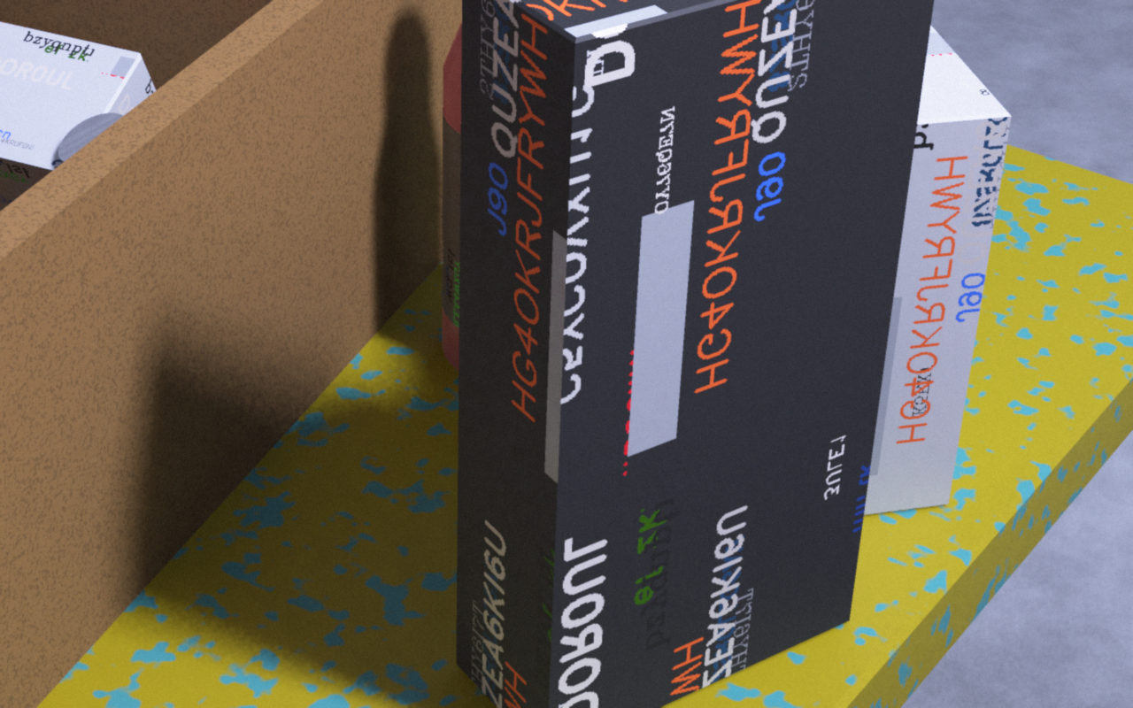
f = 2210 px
Question: Estimate the camera's range to point (396, 73).
Answer: 0.633 metres.

Question: Point (235, 22) is how far from the camera?
Answer: Somewhere near 0.691 metres.

Question: Which one is closer to the lens, point (25, 41) or point (1098, 73), in this image?
Answer: Point (25, 41) is nearer the lens.

Question: Find the distance between point (510, 31) and the camera.
Answer: About 0.432 metres from the camera.

